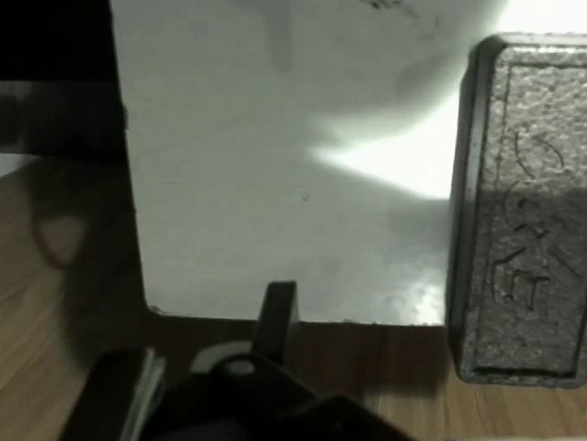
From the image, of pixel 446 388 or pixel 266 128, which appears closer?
pixel 266 128

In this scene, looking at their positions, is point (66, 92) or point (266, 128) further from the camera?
point (66, 92)

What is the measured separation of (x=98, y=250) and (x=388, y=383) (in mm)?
397

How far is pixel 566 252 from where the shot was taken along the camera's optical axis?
0.667 feet

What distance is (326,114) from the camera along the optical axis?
0.233 meters

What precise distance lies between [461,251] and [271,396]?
0.448 feet

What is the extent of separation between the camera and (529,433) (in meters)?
0.445

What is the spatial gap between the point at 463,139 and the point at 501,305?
0.061m

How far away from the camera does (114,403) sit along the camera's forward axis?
0.338 feet

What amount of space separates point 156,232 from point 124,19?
82 millimetres

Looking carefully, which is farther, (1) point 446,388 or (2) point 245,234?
(1) point 446,388

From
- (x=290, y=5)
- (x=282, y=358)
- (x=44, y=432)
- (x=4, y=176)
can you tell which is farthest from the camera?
(x=4, y=176)

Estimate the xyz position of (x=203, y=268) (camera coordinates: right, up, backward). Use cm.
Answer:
(-3.7, -2.0, -26.3)

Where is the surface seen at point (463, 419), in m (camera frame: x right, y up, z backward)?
(0.128, -0.151, -0.459)

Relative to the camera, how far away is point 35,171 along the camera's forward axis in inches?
40.91

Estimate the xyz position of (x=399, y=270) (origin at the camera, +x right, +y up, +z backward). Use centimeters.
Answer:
(4.3, -2.0, -24.7)

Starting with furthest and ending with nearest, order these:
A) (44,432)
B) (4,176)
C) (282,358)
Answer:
(4,176) → (44,432) → (282,358)

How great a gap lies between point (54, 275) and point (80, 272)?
25mm

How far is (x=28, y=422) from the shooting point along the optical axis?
457 millimetres

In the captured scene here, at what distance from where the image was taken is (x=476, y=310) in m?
0.217

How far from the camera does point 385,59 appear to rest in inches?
8.78

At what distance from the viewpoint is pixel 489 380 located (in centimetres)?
22.1

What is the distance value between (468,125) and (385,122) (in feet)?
0.105
